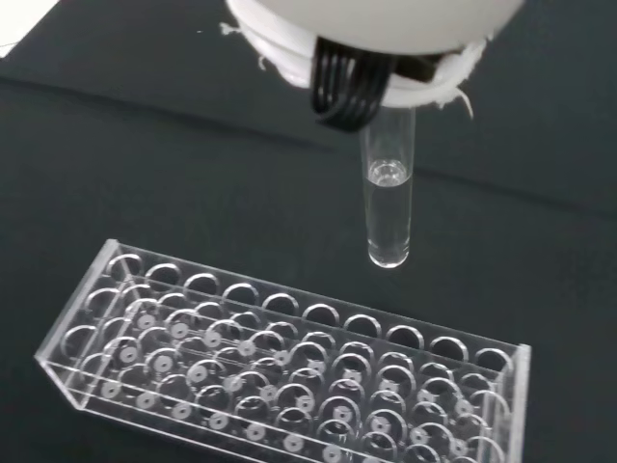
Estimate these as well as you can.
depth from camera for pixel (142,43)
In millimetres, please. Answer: 585 millimetres
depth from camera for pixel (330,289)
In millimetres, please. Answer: 421 millimetres
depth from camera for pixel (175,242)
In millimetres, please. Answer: 443 millimetres
